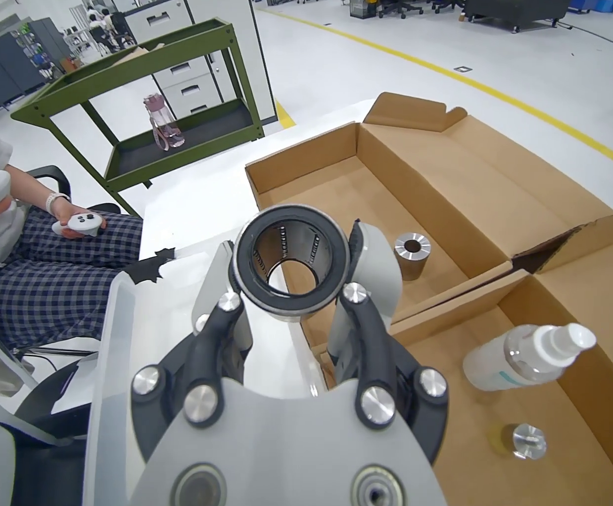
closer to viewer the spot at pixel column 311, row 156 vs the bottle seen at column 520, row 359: The bottle seen at column 520, row 359
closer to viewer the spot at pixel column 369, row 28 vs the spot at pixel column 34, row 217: The spot at pixel column 34, row 217
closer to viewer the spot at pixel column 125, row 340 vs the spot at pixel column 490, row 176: The spot at pixel column 125, row 340
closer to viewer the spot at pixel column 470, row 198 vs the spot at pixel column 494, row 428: The spot at pixel column 494, row 428
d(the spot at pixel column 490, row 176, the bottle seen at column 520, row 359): 31.6 cm
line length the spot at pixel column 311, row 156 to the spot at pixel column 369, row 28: 388.5 cm
